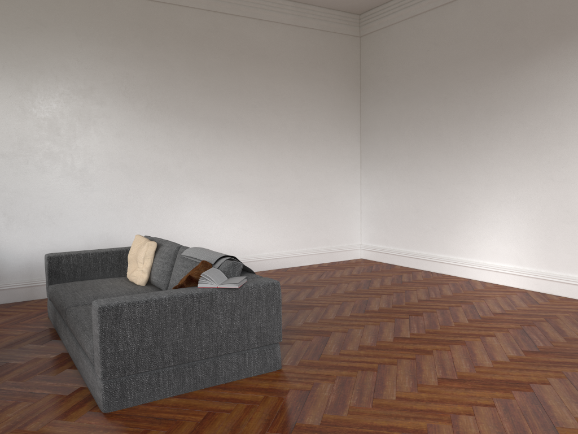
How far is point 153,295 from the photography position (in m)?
3.11

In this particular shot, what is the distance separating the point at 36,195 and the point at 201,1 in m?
3.30

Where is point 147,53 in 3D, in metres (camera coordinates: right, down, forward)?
(-1.81, -2.22, 6.40)

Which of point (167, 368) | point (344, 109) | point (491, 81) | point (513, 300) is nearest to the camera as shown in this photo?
point (167, 368)

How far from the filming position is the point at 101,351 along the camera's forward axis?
2.92m

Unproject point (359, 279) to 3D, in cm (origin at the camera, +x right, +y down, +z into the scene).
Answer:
(95, 69, 674)

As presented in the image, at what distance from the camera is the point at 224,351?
3.34m

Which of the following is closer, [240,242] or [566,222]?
[566,222]

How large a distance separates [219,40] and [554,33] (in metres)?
4.14

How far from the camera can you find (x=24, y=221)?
580 centimetres

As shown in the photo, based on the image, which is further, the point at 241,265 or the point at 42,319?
the point at 42,319

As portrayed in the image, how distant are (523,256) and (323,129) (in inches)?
139

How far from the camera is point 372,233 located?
27.1 feet

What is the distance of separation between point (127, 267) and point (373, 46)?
527 cm

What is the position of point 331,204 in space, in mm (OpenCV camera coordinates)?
(692, -384, 8126)

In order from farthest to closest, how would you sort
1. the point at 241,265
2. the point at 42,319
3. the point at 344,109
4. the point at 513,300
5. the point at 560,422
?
the point at 344,109, the point at 513,300, the point at 42,319, the point at 241,265, the point at 560,422

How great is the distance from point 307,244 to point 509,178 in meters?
3.14

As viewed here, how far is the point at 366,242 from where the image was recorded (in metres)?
8.41

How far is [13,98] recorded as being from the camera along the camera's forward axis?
5.65 meters

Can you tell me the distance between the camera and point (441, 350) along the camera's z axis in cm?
393

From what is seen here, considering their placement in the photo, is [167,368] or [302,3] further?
[302,3]

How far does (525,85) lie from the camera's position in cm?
582

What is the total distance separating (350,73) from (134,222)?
4.21m
